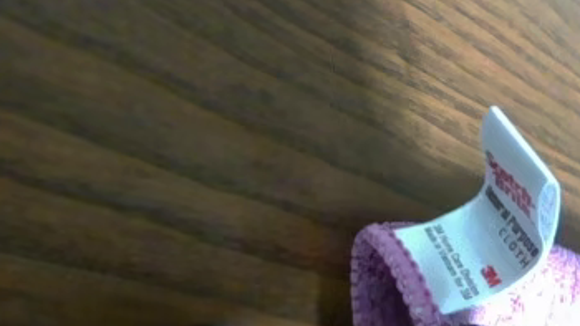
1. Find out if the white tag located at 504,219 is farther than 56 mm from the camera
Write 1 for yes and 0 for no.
1
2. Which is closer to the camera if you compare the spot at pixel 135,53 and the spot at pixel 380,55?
spot at pixel 135,53
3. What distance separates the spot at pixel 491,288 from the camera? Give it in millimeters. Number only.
93
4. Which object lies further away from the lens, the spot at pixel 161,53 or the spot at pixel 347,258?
spot at pixel 347,258
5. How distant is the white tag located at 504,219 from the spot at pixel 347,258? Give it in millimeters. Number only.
35
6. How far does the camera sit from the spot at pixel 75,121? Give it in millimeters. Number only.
87
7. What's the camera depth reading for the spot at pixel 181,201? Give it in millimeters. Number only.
97
